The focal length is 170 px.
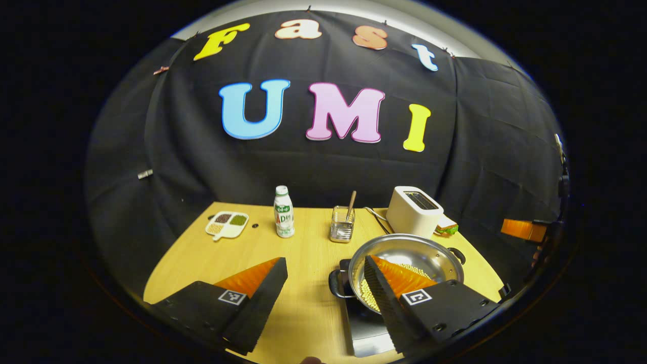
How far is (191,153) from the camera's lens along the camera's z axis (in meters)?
0.600

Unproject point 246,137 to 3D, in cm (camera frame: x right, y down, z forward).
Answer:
(-34.7, -23.0, 65.1)

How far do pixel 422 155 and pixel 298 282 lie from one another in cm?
91.2

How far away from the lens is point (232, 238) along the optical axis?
19.01 inches

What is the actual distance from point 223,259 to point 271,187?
45.9cm

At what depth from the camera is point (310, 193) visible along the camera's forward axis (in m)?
0.804

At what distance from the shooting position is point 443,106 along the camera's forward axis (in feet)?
2.236

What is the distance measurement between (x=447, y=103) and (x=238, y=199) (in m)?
1.375

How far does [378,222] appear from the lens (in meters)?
0.635

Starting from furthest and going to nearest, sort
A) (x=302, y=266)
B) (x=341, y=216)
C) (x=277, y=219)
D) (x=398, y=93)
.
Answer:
1. (x=398, y=93)
2. (x=341, y=216)
3. (x=277, y=219)
4. (x=302, y=266)

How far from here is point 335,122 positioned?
68.7 centimetres

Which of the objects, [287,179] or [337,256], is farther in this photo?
[287,179]

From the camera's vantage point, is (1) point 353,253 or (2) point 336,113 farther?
(2) point 336,113

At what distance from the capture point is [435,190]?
2.956ft

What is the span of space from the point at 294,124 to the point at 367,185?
49.5 cm

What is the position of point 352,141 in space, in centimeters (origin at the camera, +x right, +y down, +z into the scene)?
(13.5, -21.5, 73.7)

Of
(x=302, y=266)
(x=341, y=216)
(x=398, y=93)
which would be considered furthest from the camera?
(x=398, y=93)

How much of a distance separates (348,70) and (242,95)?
0.501 meters

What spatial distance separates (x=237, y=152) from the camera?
0.671 metres

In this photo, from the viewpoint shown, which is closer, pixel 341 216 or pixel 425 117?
pixel 341 216

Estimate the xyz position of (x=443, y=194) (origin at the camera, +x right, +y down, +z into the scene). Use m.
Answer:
(0.846, 0.096, 0.916)

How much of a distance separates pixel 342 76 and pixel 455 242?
944 mm

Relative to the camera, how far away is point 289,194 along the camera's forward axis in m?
0.794
